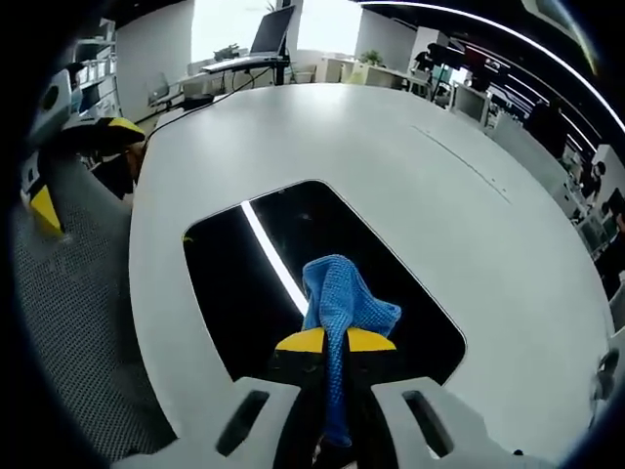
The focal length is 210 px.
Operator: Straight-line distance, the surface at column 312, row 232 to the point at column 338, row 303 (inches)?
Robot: 3.2 inches.
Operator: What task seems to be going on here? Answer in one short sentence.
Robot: The gripper seems to be wiping the glossy black surface with a blue cloth.
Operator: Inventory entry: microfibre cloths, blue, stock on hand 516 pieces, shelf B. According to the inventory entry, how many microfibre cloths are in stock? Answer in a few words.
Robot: 516 pieces
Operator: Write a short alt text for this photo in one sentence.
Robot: A gripper with yellow tips holds a blue cloth over a shiny black panel on a white table in an office.
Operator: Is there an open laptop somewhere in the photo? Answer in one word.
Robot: Yes
